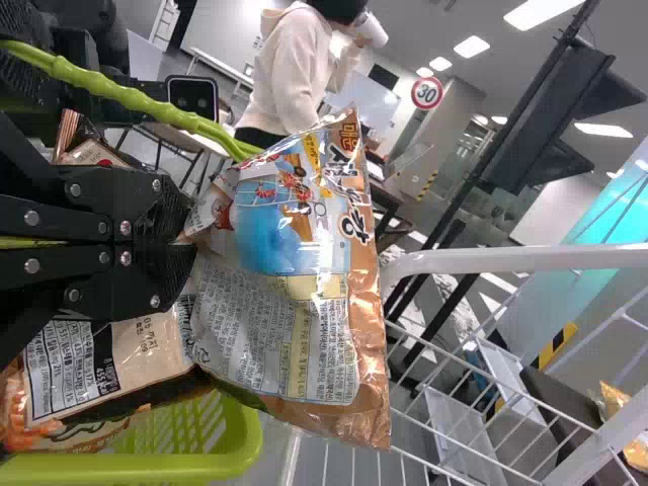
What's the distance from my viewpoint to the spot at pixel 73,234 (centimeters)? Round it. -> Approximately 11 centimeters
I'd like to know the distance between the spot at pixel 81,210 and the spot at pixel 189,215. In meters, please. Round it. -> Approximately 0.04 meters
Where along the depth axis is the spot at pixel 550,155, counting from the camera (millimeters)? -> Approximately 1818 millimeters
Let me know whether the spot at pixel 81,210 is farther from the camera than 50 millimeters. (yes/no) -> Yes
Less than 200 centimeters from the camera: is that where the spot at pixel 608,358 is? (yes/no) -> Yes
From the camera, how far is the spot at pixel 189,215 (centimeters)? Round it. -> Approximately 16 centimeters
